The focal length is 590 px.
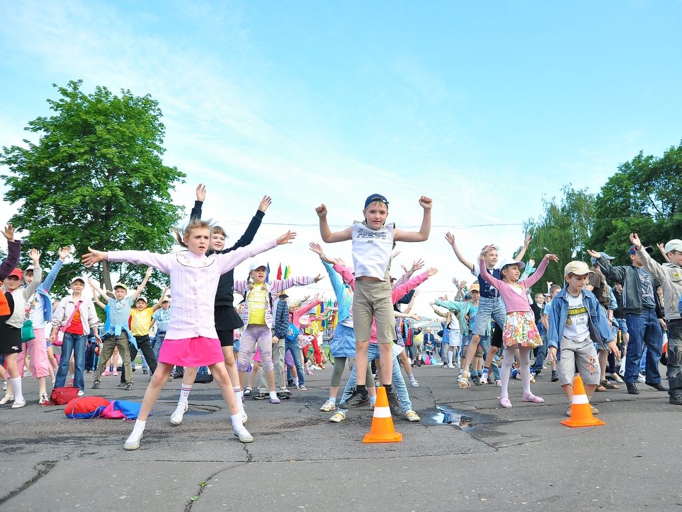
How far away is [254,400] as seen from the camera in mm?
8602

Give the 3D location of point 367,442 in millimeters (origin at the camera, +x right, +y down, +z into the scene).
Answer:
(227, 1566, 4922)

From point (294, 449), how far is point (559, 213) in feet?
156

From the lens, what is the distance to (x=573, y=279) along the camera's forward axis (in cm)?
682

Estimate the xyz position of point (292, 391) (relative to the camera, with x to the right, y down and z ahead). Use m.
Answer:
(-0.86, 2.39, 10.30)

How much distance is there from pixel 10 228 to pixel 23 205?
84.3 ft

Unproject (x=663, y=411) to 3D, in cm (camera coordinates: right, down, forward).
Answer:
(356, 171, 648)

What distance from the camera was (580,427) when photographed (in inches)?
219

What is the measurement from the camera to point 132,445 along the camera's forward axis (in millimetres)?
4719

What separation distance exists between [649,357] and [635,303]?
81 cm

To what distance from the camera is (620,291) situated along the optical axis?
33.1 feet

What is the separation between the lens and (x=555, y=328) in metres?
6.77

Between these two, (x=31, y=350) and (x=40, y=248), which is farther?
(x=40, y=248)

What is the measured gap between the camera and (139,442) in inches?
191

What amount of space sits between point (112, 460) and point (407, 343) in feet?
58.2

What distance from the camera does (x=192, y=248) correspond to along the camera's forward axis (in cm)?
543

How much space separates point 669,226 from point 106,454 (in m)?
39.6

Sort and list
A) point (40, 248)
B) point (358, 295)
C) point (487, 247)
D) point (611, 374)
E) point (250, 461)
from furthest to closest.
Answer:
point (40, 248) → point (611, 374) → point (487, 247) → point (358, 295) → point (250, 461)

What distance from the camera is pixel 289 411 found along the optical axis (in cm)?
720

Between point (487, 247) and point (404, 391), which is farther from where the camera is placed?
point (487, 247)

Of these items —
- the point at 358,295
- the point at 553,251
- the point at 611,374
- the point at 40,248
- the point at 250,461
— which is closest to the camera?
the point at 250,461

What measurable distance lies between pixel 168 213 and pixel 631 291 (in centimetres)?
2710

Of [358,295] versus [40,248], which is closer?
[358,295]
